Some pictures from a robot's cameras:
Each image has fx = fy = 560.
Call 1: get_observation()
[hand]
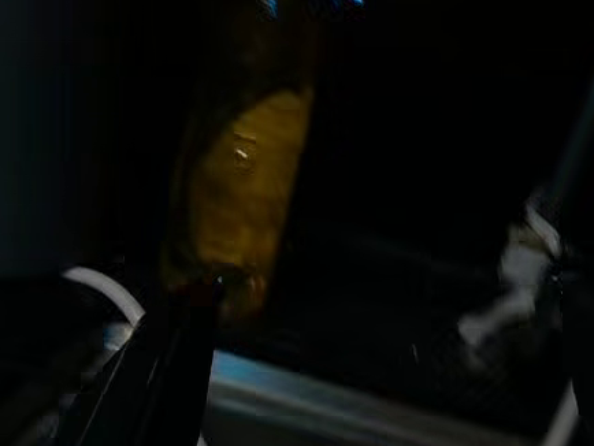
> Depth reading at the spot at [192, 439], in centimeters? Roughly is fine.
9cm
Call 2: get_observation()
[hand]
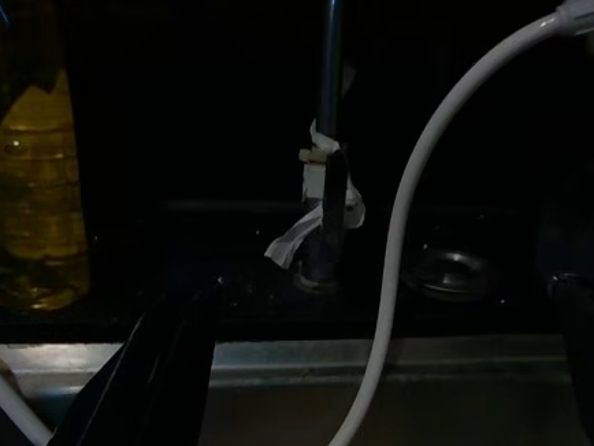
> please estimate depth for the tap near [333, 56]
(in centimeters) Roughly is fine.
34cm
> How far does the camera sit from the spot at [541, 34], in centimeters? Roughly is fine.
26cm
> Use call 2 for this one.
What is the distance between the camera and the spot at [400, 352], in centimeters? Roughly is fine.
37cm
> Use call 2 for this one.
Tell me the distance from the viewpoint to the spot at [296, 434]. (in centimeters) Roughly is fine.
36cm
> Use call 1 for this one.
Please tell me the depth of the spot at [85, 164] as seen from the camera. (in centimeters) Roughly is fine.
34cm
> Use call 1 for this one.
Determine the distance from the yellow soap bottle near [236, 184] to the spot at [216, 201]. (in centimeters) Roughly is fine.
2cm
